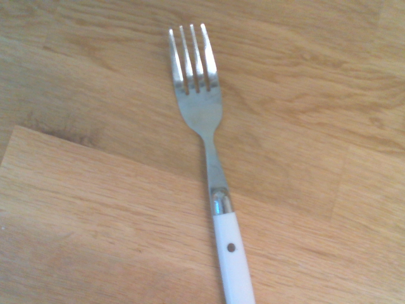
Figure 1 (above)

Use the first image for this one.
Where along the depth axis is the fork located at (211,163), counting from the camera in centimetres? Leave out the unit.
22.9
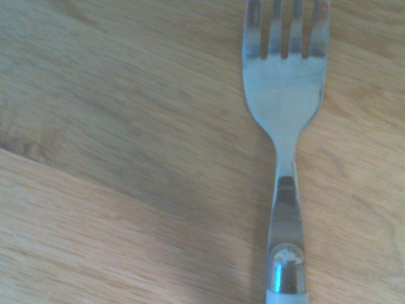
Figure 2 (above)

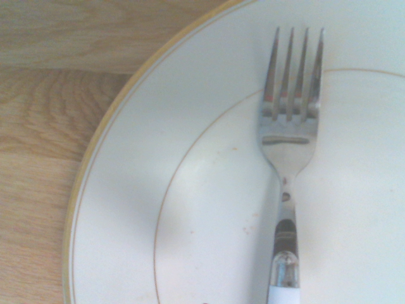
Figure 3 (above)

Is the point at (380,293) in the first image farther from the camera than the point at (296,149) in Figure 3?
yes
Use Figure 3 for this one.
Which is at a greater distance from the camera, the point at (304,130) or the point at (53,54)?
point at (53,54)
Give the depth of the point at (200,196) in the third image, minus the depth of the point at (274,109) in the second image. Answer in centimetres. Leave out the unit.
4.5
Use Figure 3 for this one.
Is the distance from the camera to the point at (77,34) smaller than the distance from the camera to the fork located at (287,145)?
no
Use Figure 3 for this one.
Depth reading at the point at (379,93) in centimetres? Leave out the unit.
17.4
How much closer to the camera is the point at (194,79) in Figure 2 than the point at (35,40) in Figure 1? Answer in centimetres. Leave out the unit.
9.5
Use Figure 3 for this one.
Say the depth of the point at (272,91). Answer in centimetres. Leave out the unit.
17.8
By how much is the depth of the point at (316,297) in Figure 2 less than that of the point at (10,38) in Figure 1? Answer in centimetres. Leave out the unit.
9.5
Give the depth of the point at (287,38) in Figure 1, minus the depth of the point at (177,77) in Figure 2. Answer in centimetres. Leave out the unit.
9.9
